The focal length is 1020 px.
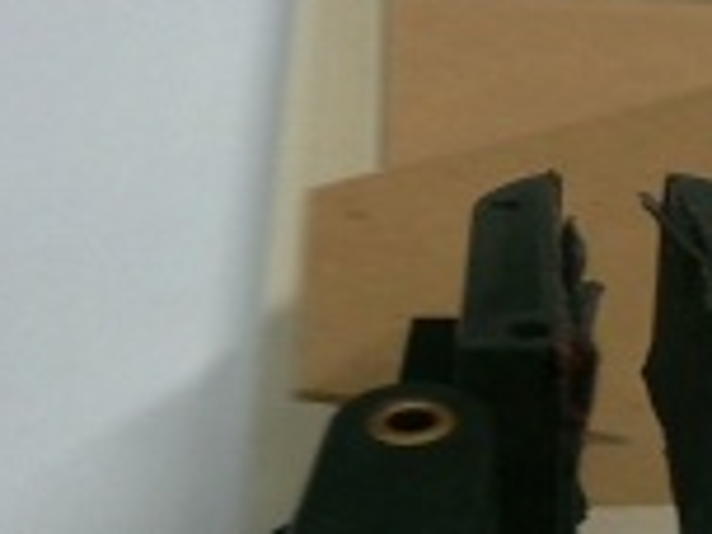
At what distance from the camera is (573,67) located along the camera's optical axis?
0.853 feet

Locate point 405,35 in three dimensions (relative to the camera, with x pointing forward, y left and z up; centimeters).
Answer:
(26.8, -1.4, 6.1)

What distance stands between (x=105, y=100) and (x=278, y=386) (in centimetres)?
11.0

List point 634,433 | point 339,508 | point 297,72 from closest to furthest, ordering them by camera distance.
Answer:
point 339,508 < point 634,433 < point 297,72

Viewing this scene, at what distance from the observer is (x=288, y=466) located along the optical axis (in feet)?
0.64

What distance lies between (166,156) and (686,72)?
0.446 ft

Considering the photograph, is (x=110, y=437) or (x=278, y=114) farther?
(x=278, y=114)

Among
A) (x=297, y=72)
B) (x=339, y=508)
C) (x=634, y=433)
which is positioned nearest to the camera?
(x=339, y=508)

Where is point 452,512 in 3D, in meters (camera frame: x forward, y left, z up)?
(0.062, -0.006, -0.015)

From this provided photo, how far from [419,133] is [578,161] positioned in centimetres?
4.5

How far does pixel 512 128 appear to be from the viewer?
24.8cm

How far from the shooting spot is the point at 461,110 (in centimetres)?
25.2

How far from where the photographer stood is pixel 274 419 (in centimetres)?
20.2

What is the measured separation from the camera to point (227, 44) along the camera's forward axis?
0.29 metres

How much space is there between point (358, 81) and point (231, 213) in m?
0.04

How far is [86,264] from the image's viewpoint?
0.25m

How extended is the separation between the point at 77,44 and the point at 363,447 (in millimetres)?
248

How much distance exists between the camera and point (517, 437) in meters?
0.08

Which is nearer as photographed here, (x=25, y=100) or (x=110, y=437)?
(x=110, y=437)

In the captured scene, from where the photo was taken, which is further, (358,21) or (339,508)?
(358,21)

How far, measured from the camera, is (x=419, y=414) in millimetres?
73

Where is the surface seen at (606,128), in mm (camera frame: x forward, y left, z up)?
(226, -57, 32)

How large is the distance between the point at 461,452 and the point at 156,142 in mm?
214
